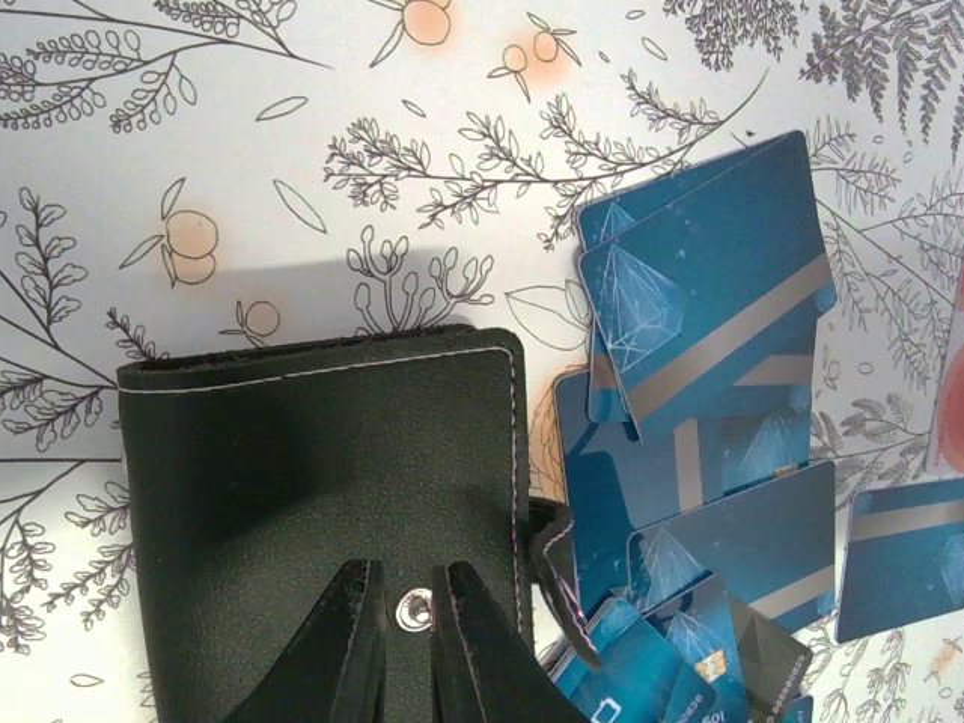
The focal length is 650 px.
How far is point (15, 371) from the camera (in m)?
0.11
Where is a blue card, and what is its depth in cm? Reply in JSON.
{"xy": [916, 523], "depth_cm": 23.2}
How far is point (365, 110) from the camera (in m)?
0.13
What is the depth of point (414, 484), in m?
0.12
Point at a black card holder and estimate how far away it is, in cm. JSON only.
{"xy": [323, 452], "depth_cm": 11.3}
